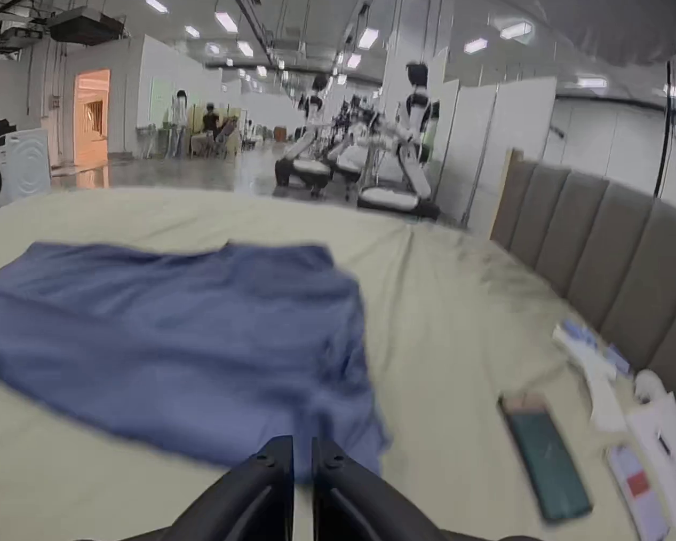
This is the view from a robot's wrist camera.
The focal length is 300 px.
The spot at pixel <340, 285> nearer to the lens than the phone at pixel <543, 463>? No.
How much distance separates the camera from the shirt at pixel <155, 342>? 26.7 centimetres.
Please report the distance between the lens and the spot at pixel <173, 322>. 30.7 centimetres.
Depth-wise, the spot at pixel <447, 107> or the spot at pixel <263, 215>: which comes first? The spot at pixel <263, 215>.
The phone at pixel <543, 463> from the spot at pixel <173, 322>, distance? 42.7 centimetres.
